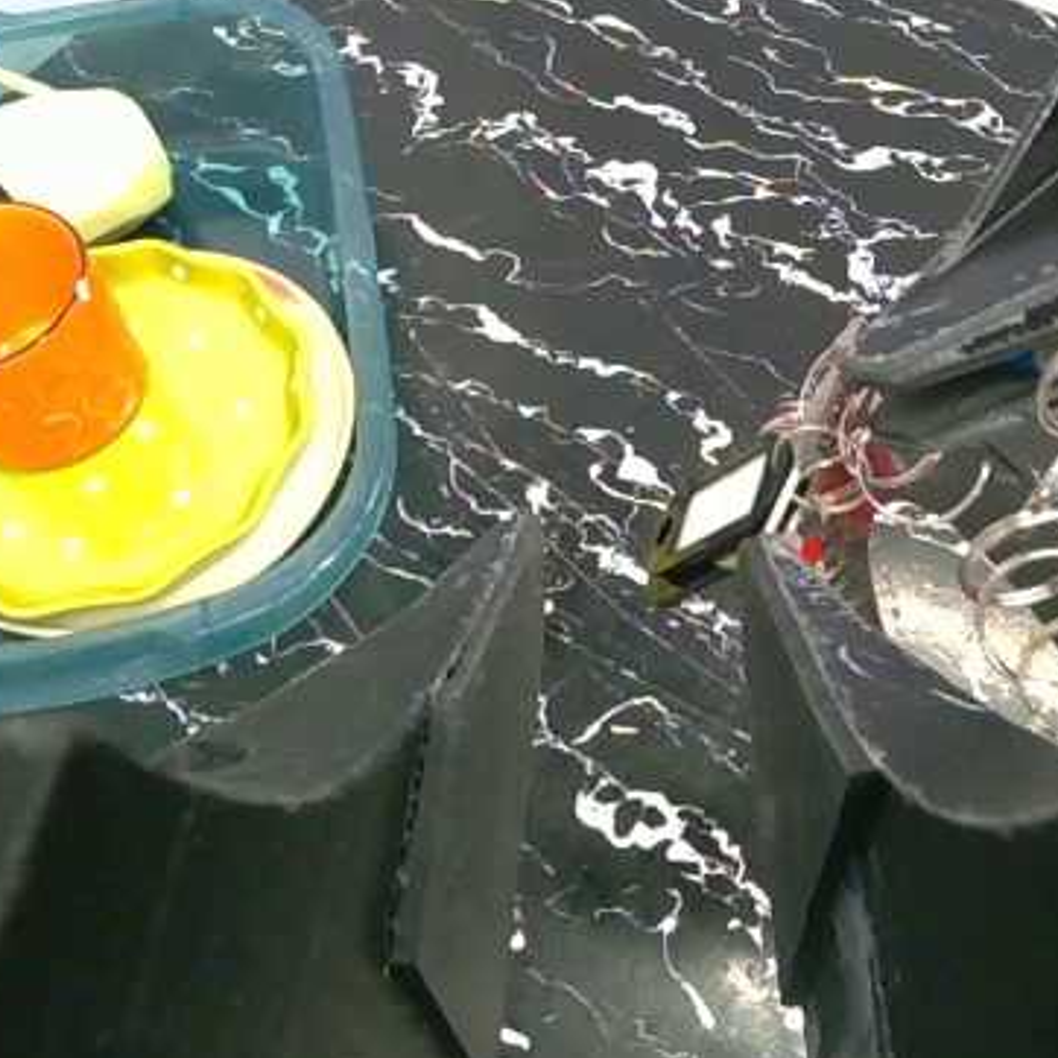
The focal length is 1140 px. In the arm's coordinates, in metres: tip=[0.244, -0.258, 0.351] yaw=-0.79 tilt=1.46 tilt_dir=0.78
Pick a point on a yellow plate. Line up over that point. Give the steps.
Yellow plate: at (103, 530)
Spot straight below the gripper: (635, 960)
Offset right in the picture ≈ -0.236 m
Offset up in the picture ≈ 0.163 m
Picture right, in the arm's axes = (cos(yaw), sin(yaw)) = (cos(-0.79), sin(-0.79)) = (0.704, -0.710)
Picture up, in the arm's axes = (-sin(yaw), cos(yaw)) = (0.710, 0.704)
Move = offset right × picture right + offset up × picture up = -0.236 × (0.704, -0.710) + 0.163 × (0.710, 0.704) = (-0.050, 0.282) m
Goal = tip + move = (0.244, -0.258) + (-0.050, 0.282) = (0.194, 0.024) m
Distance to move = √((-0.050)² + 0.282²) = 0.286 m
Already lined up (within 0.02 m)? 0.286 ≥ 0.02, so no
